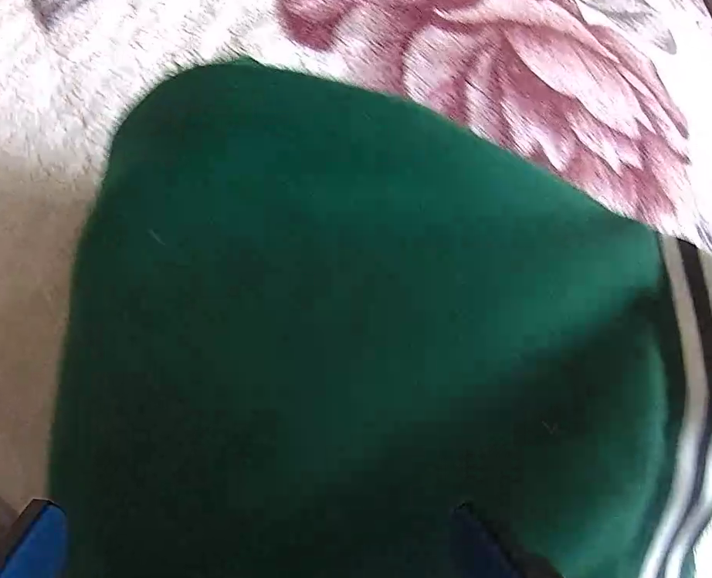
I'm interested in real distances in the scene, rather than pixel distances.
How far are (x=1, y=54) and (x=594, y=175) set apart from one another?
0.402 m

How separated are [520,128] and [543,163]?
28 mm

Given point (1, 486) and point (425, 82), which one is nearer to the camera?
point (1, 486)

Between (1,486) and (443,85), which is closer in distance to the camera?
(1,486)

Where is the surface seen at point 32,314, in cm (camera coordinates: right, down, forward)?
(-14.0, 0.7, 17.2)

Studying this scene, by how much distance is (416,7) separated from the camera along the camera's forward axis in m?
0.312

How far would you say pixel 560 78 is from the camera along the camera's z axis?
0.343 m

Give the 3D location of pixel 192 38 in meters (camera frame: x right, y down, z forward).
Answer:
(-0.087, -0.153, 0.243)

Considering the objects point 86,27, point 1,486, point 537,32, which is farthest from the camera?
point 537,32

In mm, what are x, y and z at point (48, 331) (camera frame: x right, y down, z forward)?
(-131, 15, 173)

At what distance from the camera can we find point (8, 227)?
0.180 metres

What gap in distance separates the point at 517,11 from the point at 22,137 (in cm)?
40.1

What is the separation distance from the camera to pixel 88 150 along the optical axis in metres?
0.203

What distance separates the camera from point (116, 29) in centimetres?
23.1

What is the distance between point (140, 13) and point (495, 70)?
9.48 inches

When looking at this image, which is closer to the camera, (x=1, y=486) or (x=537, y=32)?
(x=1, y=486)

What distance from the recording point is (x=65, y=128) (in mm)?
203

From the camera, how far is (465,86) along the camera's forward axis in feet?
0.968

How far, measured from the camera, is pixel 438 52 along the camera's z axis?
11.75 inches

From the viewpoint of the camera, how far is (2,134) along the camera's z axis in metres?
0.192

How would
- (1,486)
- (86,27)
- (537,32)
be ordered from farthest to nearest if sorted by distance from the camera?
(537,32) > (86,27) > (1,486)

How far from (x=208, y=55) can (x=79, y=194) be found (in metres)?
0.112

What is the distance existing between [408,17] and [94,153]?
234 millimetres
